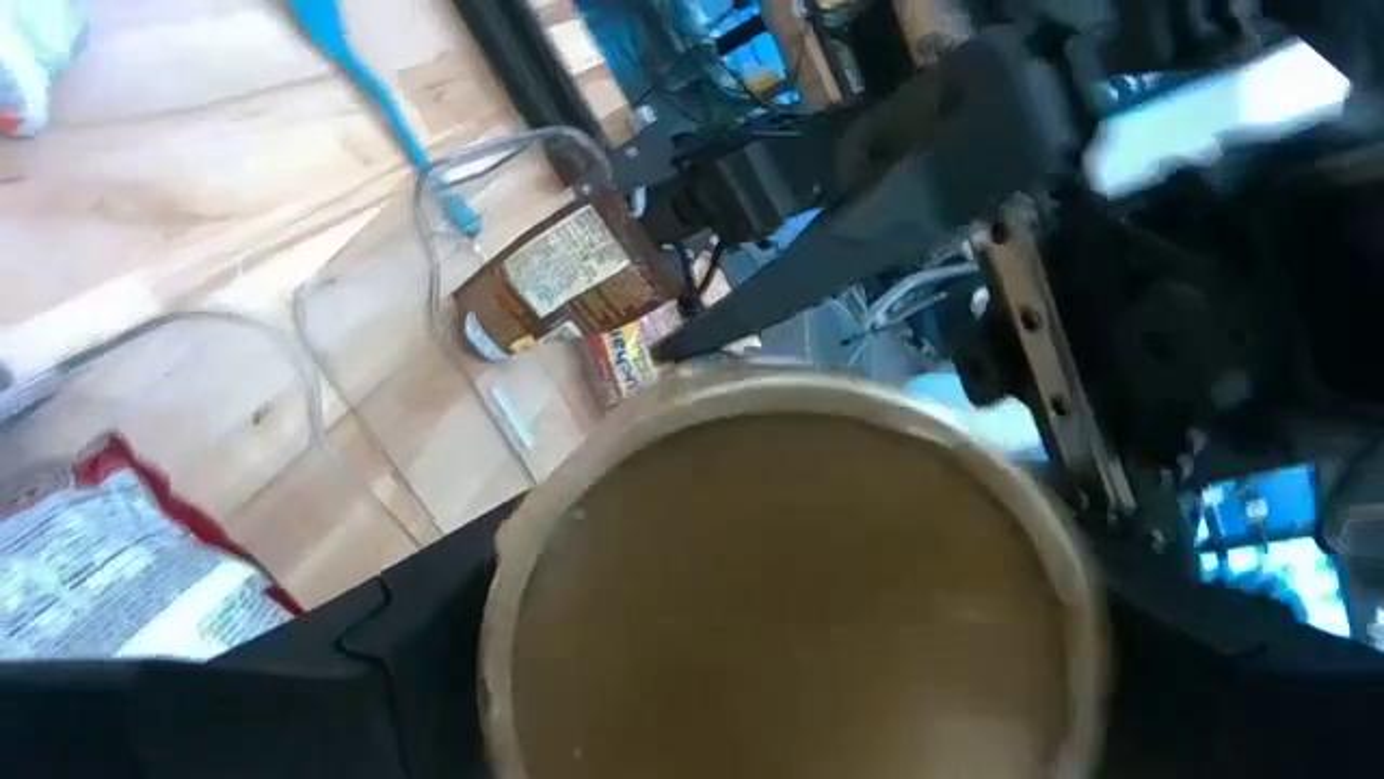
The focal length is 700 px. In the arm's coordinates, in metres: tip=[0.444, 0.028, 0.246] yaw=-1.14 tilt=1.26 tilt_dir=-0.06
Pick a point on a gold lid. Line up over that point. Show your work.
Gold lid: pixel (790, 574)
Spot straight below the gripper: (78, 727)
Offset right in the picture ≈ -0.027 m (as if seen from straight overhead; perspective puts the point's pixel right of the landing spot)
Offset up in the picture ≈ -0.024 m (as if seen from straight overhead; perspective puts the point's pixel above the landing spot)
Picture right, in the arm's axes = (cos(yaw), sin(yaw)) = (cos(-1.14), sin(-1.14)) = (0.418, -0.909)
Picture up, in the arm's axes = (-sin(yaw), cos(yaw)) = (0.909, 0.418)
Move = offset right · picture right + offset up · picture up = -0.027 · (0.418, -0.909) + (-0.024) · (0.909, 0.418) = (-0.033, 0.015) m
New position = tip + move = (0.444, 0.028) + (-0.033, 0.015) = (0.411, 0.043) m
Distance to move = √((-0.033)² + 0.015²) = 0.036 m
Lined up to begin with (within 0.02 m)? 0.036 ≥ 0.02, so no
